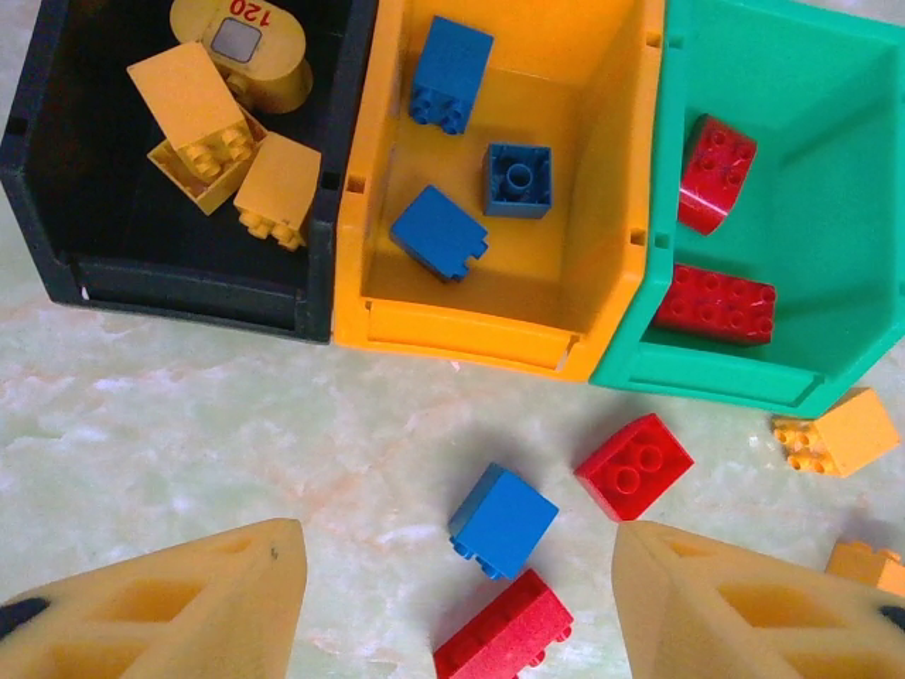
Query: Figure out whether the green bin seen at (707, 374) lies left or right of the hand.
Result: Right, I think.
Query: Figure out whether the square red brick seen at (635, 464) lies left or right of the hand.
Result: Right, I think.
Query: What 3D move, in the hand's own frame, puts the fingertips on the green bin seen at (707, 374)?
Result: Using the gripper's own axes, the move from the fingertips to the green bin seen at (707, 374) is 116 mm to the right, 68 mm down and 152 mm forward.
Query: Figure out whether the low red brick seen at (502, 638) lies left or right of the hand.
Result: Right, I think.
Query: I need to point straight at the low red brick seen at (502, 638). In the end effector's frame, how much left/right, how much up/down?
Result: The alignment correction needed for the low red brick seen at (502, 638) in the gripper's own frame is 19 mm to the right and 161 mm down.
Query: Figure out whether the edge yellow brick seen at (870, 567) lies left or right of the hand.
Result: Right, I think.
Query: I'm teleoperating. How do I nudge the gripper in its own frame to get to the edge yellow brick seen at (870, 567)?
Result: Move 206 mm to the right, 163 mm down and 121 mm forward.
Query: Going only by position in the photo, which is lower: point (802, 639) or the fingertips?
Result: Point (802, 639) is lower in the photo.
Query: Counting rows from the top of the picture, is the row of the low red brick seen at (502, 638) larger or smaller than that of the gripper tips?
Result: The row number is larger for the low red brick seen at (502, 638).
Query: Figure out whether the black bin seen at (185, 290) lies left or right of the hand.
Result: Left, I think.
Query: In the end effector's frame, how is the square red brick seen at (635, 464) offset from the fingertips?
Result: The fingertips will meet the square red brick seen at (635, 464) after a gripper-frame move of 86 mm to the right, 114 mm down and 141 mm forward.
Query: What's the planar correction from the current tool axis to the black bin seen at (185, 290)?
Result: In the tool frame, pointing the fingers straight at the black bin seen at (185, 290) calls for a shift of 117 mm to the left and 24 mm down.
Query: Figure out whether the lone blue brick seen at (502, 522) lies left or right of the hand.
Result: Right, I think.
